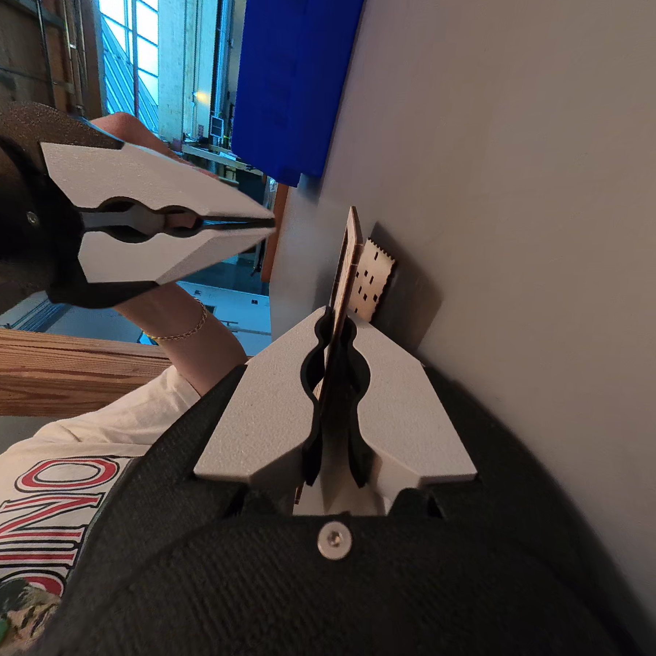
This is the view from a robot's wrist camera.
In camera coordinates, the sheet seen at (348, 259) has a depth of 118 mm.
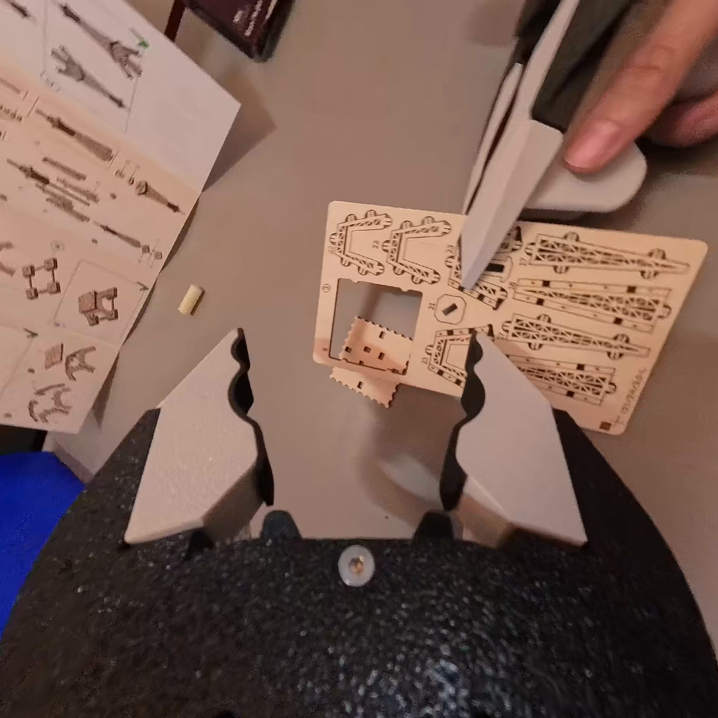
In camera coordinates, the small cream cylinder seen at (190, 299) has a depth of 259 mm.
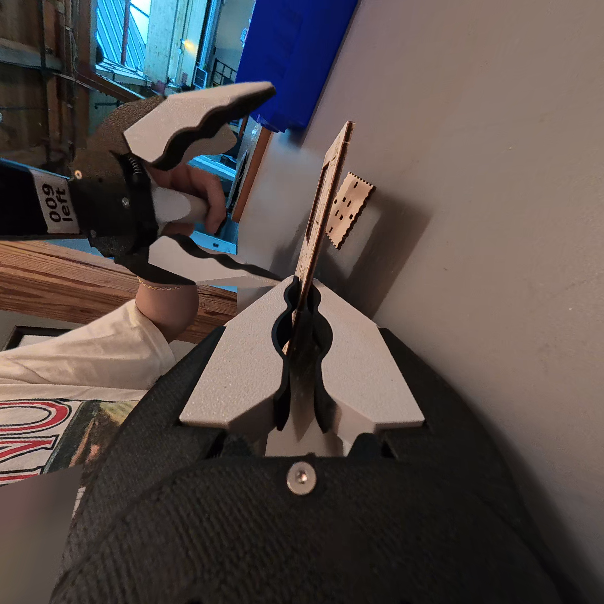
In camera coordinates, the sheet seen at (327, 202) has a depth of 109 mm.
